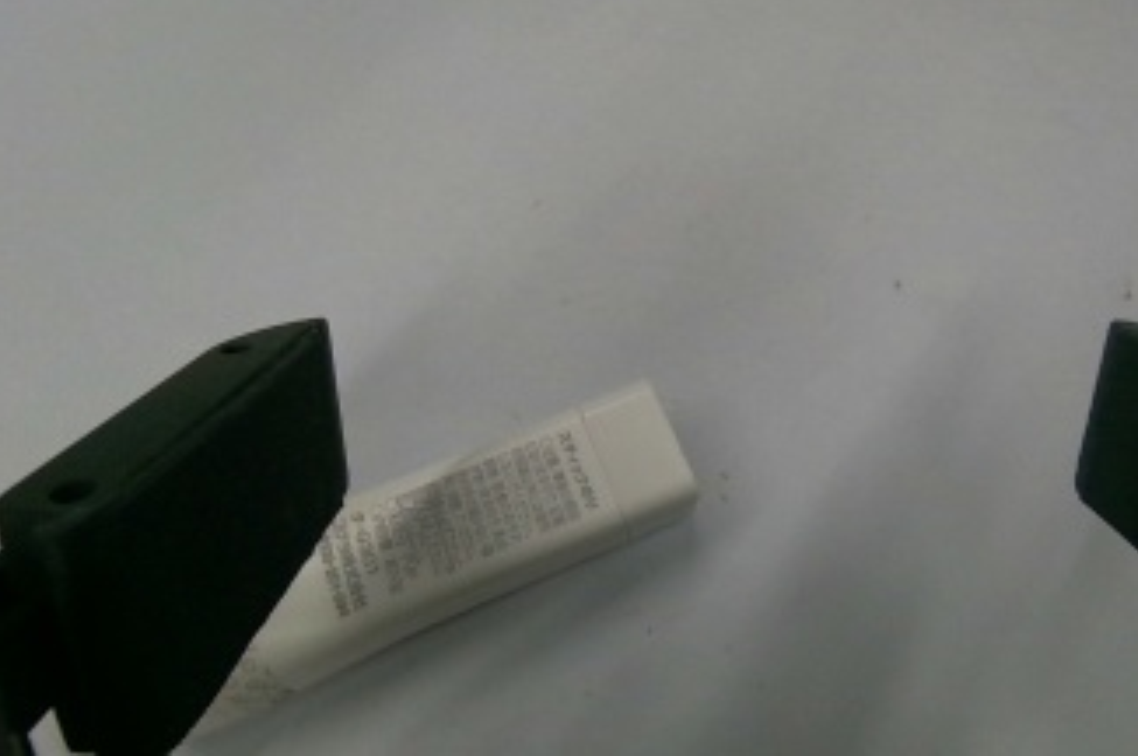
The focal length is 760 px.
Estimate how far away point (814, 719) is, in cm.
11.7
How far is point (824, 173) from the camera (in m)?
0.152
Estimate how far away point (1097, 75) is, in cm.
15.9
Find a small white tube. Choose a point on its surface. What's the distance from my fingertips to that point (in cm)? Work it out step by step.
Where the fingertips would meet: pixel (723, 349), depth ≈ 11.2 cm
Small white tube: pixel (467, 530), depth ≈ 10.8 cm
Ahead = object depth - fingertip depth = 10.8 - 11.2 = -0.4 cm
Right of the fingertips ≈ -3.7 cm
Down from the fingertips ≈ 2.6 cm
Distance = √(ahead² + right² + down²) = √((-0.4)² + (-3.7)² + 2.6²) = 4.5 cm
